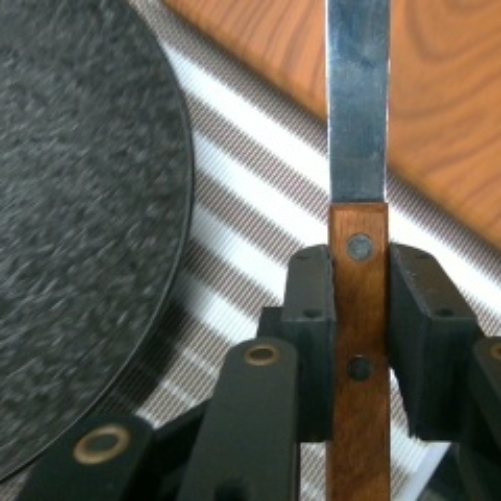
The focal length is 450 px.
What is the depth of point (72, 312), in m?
0.15
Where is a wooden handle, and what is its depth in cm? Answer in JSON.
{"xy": [360, 220], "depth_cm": 9.1}
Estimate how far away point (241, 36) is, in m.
0.18
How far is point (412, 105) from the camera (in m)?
0.18
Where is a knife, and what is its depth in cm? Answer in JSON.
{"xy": [355, 28], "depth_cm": 8.5}
